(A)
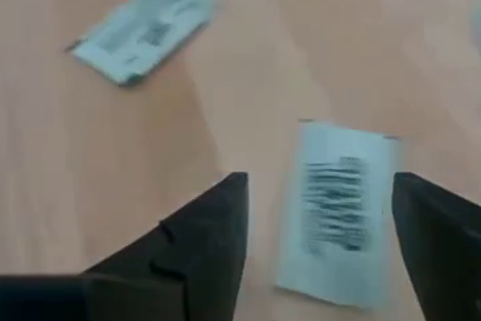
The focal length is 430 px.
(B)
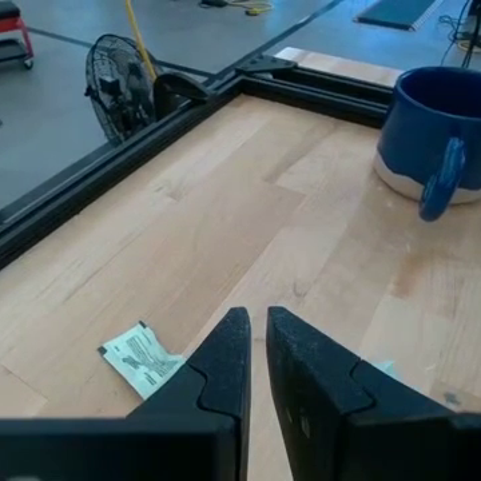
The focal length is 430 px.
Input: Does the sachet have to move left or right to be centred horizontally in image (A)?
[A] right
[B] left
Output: [B] left
